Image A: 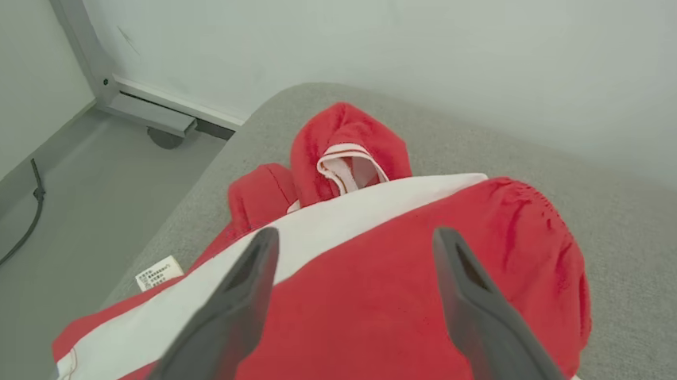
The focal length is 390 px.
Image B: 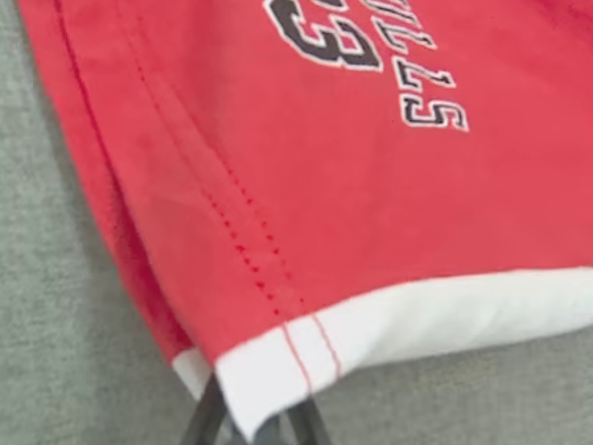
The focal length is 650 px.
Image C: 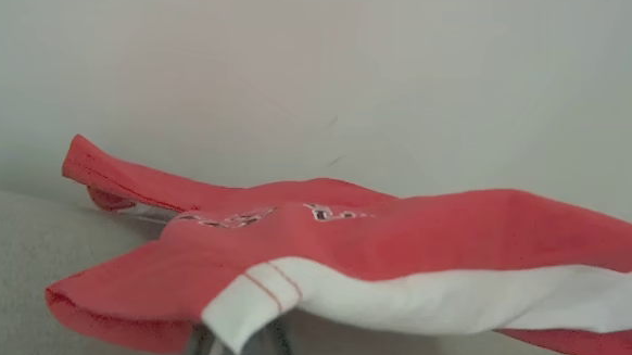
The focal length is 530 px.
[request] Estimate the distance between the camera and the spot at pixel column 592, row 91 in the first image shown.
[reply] 19in
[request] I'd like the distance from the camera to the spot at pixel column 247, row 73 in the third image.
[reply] 16in
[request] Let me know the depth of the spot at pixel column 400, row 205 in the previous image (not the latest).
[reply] 5in
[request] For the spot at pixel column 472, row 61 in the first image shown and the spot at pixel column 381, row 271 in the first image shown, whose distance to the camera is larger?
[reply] the spot at pixel column 472, row 61 in the first image shown
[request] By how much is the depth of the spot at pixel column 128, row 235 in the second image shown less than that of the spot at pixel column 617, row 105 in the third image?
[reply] 18in
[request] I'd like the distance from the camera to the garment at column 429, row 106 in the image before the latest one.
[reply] 6in
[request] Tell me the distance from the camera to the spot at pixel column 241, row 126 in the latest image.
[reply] 17in
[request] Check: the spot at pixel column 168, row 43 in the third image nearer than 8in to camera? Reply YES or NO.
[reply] NO
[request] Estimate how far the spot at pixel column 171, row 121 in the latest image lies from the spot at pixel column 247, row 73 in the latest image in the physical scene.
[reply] 3in
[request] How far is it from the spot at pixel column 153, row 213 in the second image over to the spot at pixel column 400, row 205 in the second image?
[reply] 2in
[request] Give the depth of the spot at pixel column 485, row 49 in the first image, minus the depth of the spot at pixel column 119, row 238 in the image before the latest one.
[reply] 15in
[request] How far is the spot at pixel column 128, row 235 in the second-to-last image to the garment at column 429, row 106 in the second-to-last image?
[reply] 3in
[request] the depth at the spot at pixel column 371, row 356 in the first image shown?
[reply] 7in
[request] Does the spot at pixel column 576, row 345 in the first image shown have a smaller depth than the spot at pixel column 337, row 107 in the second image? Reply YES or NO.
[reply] NO
